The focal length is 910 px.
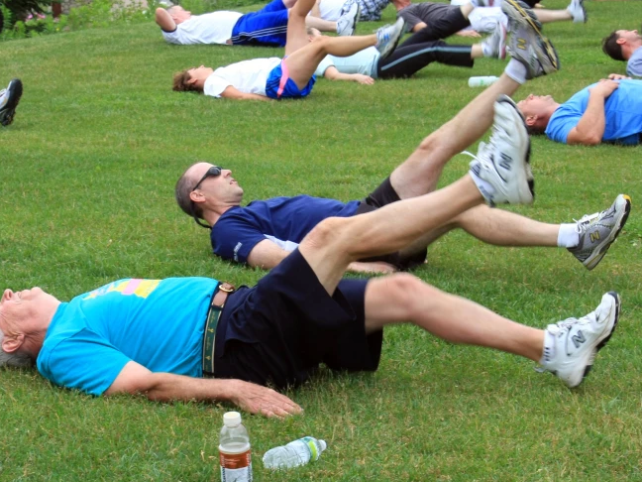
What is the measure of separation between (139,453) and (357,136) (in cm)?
671

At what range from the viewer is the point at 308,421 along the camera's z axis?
3.87m

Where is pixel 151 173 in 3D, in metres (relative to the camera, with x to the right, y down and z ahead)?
(-1.59, -0.63, 8.50)

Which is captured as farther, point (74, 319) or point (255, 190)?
point (255, 190)

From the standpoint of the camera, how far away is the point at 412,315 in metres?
4.14

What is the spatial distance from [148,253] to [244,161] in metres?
2.65

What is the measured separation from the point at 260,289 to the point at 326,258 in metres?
0.34

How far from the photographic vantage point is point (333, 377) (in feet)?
14.6

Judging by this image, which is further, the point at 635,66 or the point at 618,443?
the point at 635,66

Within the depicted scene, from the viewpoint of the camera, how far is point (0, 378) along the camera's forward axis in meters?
4.45

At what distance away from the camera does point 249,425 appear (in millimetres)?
3818

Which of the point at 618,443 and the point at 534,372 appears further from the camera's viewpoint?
the point at 534,372

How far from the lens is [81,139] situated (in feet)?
32.7

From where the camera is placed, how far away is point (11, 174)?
8430 millimetres

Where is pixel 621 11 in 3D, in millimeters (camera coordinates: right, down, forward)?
(5451, -4159, 16704)

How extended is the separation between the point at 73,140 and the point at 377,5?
769 cm

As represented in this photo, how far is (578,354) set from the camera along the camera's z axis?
4.05m

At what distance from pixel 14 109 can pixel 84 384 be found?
6801 millimetres

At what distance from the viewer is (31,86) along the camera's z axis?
41.8 ft

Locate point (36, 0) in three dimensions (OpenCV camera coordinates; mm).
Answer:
(-7302, -6160, 23281)

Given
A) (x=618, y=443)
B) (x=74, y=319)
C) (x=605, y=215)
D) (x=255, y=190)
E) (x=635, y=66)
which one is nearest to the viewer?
(x=618, y=443)

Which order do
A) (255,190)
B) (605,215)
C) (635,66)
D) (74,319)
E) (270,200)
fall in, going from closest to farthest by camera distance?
(74,319) → (605,215) → (270,200) → (255,190) → (635,66)

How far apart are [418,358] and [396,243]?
96 centimetres
